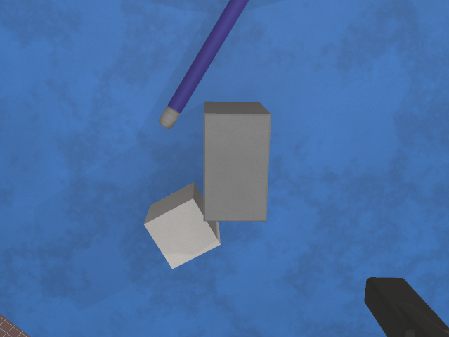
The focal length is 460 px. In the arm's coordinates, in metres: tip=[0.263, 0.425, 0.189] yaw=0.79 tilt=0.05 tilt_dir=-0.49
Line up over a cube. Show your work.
Cube: at (181, 226)
Where the gripper would land: (186, 156)
Offset right in the image ≈ -0.002 m
Offset up in the image ≈ -0.028 m
Image right, in the arm's axes = (cos(yaw), sin(yaw)) = (cos(0.79), sin(0.79)) = (0.704, 0.710)
Image up, in the arm's axes = (-sin(yaw), cos(yaw)) = (-0.710, 0.704)
Move = offset right × image right + offset up × image up = -0.002 × (0.704, 0.710) + (-0.028) × (-0.710, 0.704) = (0.018, -0.021) m
Goal = tip + move = (0.263, 0.425) + (0.018, -0.021) = (0.281, 0.404) m
Length of the move = √(0.018² + (-0.021)²) = 0.028 m
Lined up before the move (within 0.02 m)? 0.028 ≥ 0.02, so no
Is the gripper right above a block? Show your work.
Block: at (235, 161)
Where the gripper would land: (186, 156)
Offset right in the image ≈ 0.023 m
Offset up in the image ≈ 0.008 m
Image right, in the arm's axes = (cos(yaw), sin(yaw)) = (cos(0.79), sin(0.79)) = (0.704, 0.710)
Image up, in the arm's axes = (-sin(yaw), cos(yaw)) = (-0.710, 0.704)
Move = offset right × image right + offset up × image up = 0.023 × (0.704, 0.710) + 0.008 × (-0.710, 0.704) = (0.011, 0.022) m
Goal = tip + move = (0.263, 0.425) + (0.011, 0.022) = (0.274, 0.447) m
Length of the move = √(0.011² + 0.022²) = 0.025 m
Lined up (within 0.02 m)? 0.025 ≥ 0.02, so no
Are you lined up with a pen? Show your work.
Pen: at (204, 58)
Where the gripper would land: (186, 156)
Offset right in the image ≈ 0.009 m
Offset up in the image ≈ 0.049 m
Image right, in the arm's axes = (cos(yaw), sin(yaw)) = (cos(0.79), sin(0.79)) = (0.704, 0.710)
Image up, in the arm's axes = (-sin(yaw), cos(yaw)) = (-0.710, 0.704)
Move = offset right × image right + offset up × image up = 0.009 × (0.704, 0.710) + 0.049 × (-0.710, 0.704) = (-0.028, 0.041) m
Goal = tip + move = (0.263, 0.425) + (-0.028, 0.041) = (0.235, 0.466) m
Length of the move = √((-0.028)² + 0.041²) = 0.050 m
Lined up (within 0.02 m)? 0.050 ≥ 0.02, so no
